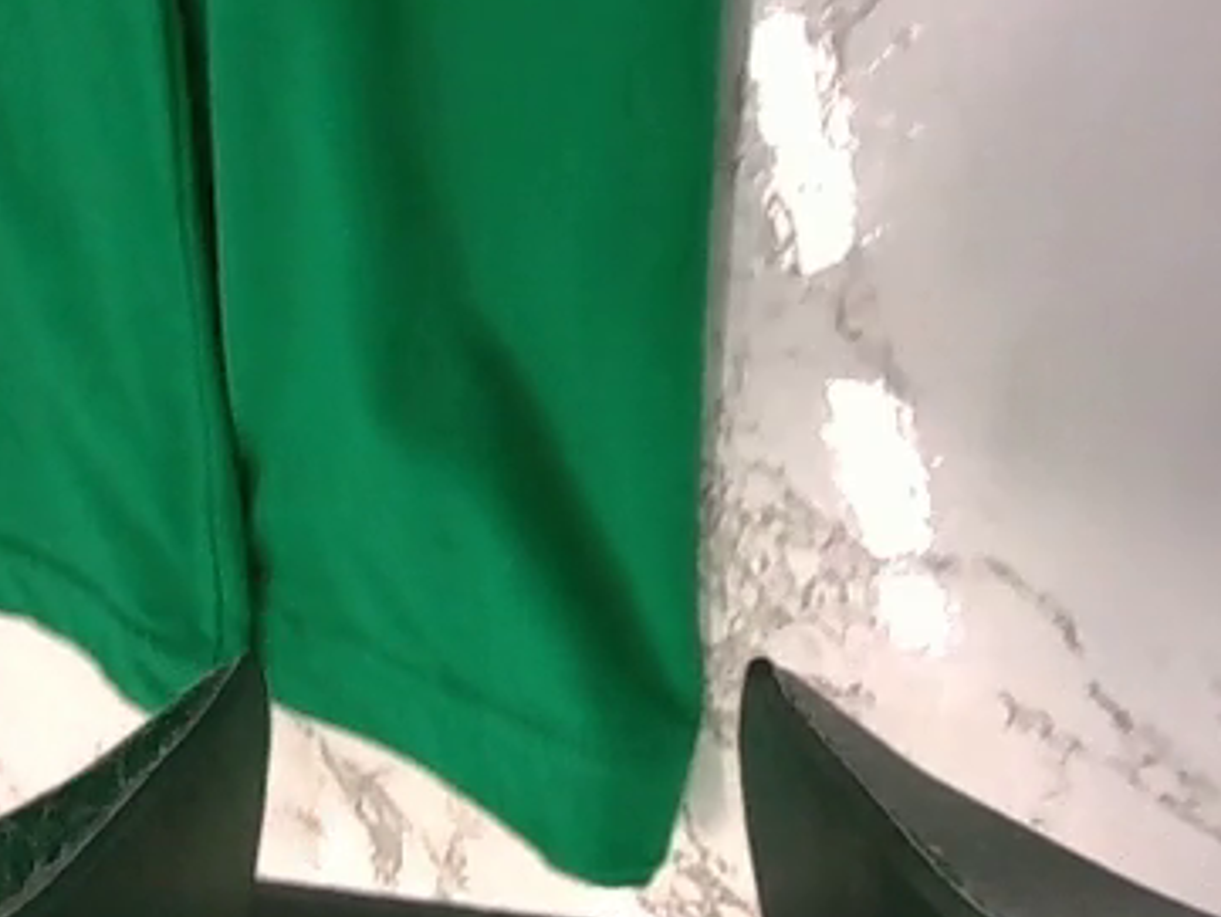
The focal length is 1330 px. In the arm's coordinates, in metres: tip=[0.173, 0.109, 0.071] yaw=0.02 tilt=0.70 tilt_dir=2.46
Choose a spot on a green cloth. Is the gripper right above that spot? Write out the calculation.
Green cloth: at (258, 42)
Going straight down, the gripper lands at: (731, 501)
Offset right in the picture ≈ -0.071 m
Offset up in the picture ≈ 0.062 m
Picture right, in the arm's axes = (cos(yaw), sin(yaw)) = (cos(0.02), sin(0.02)) = (1.000, 0.020)
Picture up, in the arm's axes = (-sin(yaw), cos(yaw)) = (-0.020, 1.000)
Move = offset right × picture right + offset up × picture up = -0.071 × (1.000, 0.020) + 0.062 × (-0.020, 1.000) = (-0.072, 0.061) m
Goal = tip + move = (0.173, 0.109) + (-0.072, 0.061) = (0.101, 0.170) m
Length of the move = √((-0.072)² + 0.061²) = 0.094 m
Lined up (within 0.02 m)? 0.094 ≥ 0.02, so no
